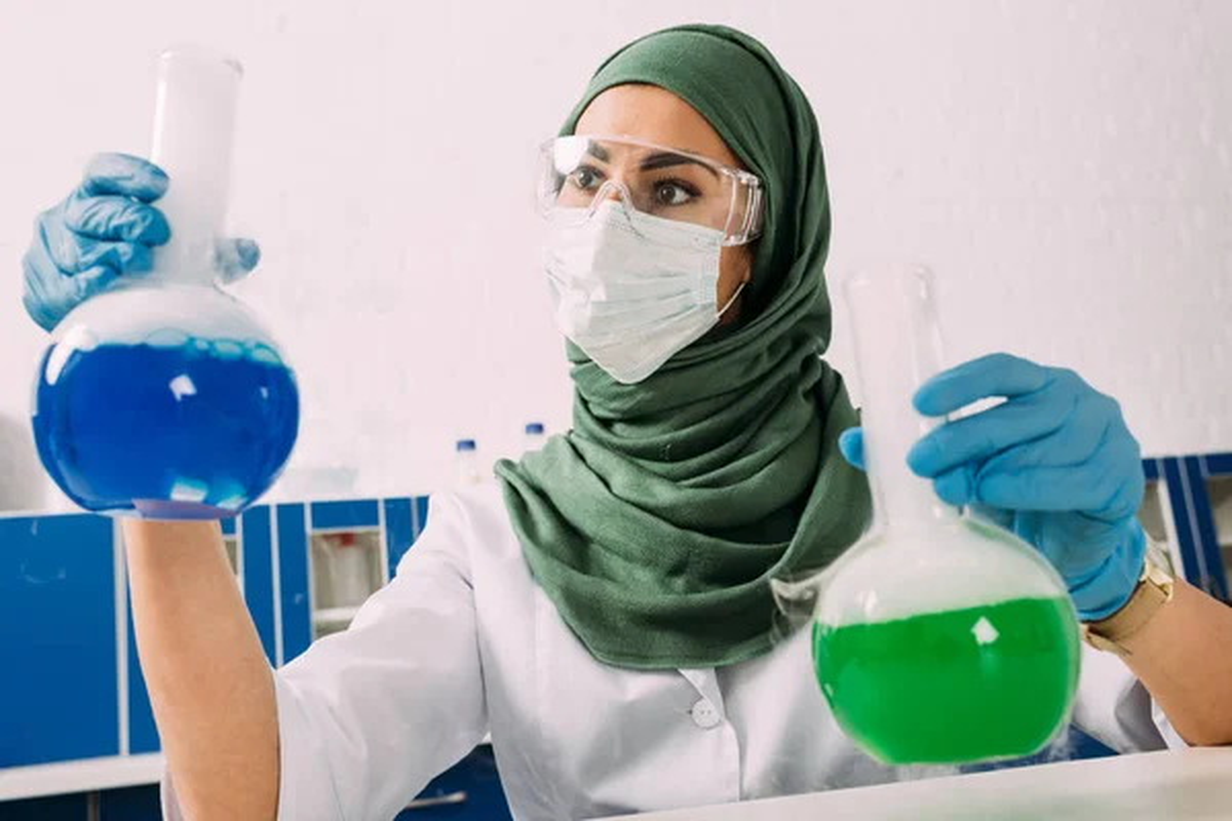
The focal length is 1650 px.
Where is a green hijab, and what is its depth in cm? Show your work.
Position in the image: (707, 413)
Edge pixels: (658, 666), (768, 56)
Size in the image = √((768 - 658)² + (666 - 56)²) = 620 px
Actual size ≈ 46.6 cm
Distance from the camera = focal length · actual size / size in the image = 1650 · 46.6 / 620 = 124.0 cm
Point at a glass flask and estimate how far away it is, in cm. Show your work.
Position in the image: (933, 581)
Edge pixels: (871, 274), (970, 762)
Size in the image = √((970 - 871)² + (762 - 274)²) = 498 px
Actual size ≈ 22.1 cm
Distance from the camera = focal length · actual size / size in the image = 1650 · 22.1 / 498 = 73.2 cm
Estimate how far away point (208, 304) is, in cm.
78.0
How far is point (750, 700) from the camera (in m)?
1.16
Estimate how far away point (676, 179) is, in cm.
123.6
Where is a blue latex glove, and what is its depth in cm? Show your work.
Position in the image: (1037, 468)
Edge pixels: (933, 378), (1142, 563)
Size in the image = √((1142 - 933)² + (563 - 378)²) = 279 px
Actual size ≈ 14.1 cm
Distance from the camera = focal length · actual size / size in the image = 1650 · 14.1 / 279 = 83.4 cm
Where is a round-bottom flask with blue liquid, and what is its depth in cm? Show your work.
Position in the image: (173, 343)
Edge pixels: (152, 516), (206, 52)
Size in the image = √((206 - 152)² + (516 - 52)²) = 467 px
Actual size ≈ 21.6 cm
Distance from the camera = focal length · actual size / size in the image = 1650 · 21.6 / 467 = 76.3 cm
